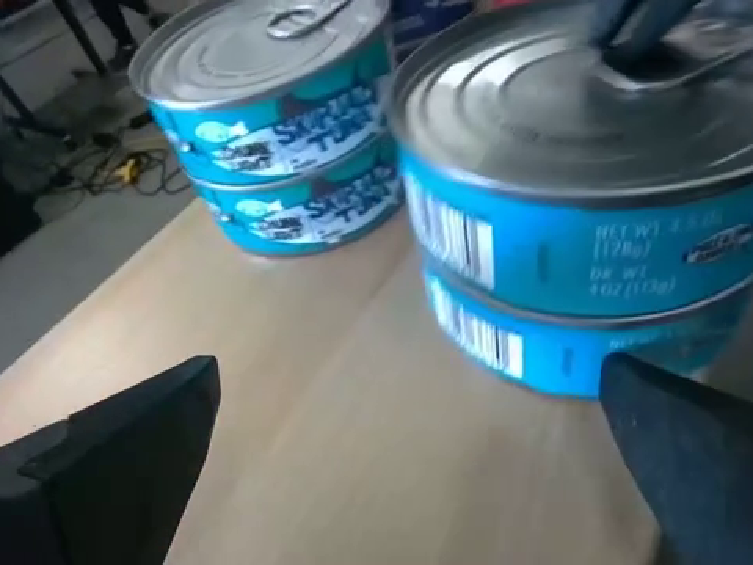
Aligning the TCP with the blue-labelled can seen at x=294, y=217 requires a shift to the left.
Aligning the TCP with the silver lid seen at x=234, y=47 requires a shift to the left.
The estimated depth of the silver lid seen at x=234, y=47 from the camera is 16.0 centimetres.
The gripper's vertical error to the blue-labelled can seen at x=294, y=217, expressed in its own frame, is 2.1 centimetres up.
